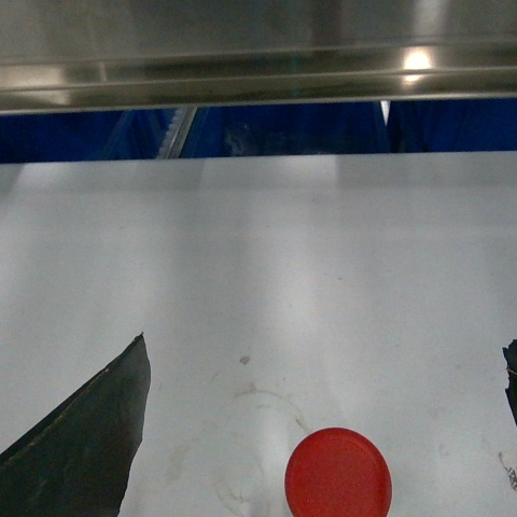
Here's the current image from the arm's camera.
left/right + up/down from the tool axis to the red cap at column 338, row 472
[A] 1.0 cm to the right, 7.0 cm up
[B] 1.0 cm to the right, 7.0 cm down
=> [B] 1.0 cm to the right, 7.0 cm down
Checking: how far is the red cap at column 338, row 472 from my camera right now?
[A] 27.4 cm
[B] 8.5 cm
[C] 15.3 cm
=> [C] 15.3 cm
